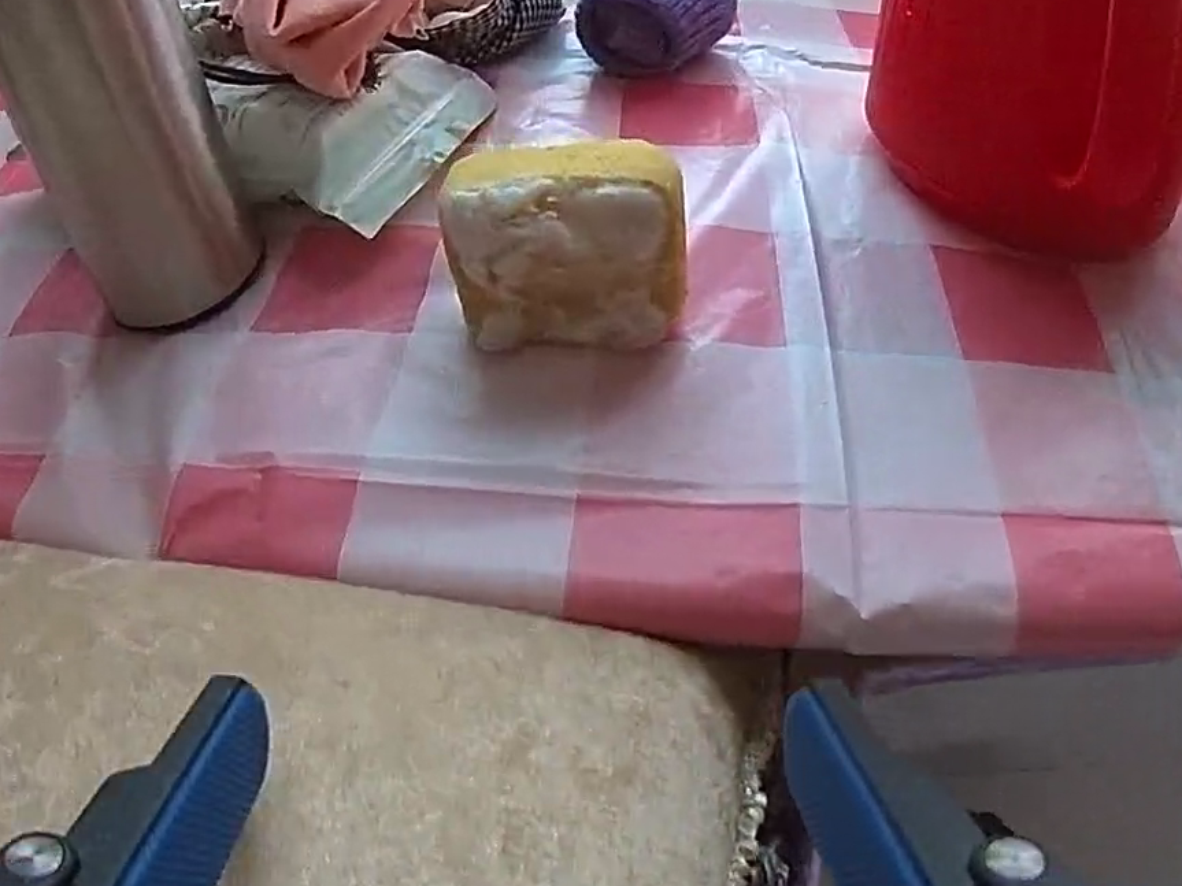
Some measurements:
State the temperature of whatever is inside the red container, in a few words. Can't tell from the photo
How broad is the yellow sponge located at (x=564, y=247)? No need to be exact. Approximately 0.06 m.
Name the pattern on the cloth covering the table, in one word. Checkered
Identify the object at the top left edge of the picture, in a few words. A silver metal cylinder
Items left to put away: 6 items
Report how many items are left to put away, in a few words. 6 items left
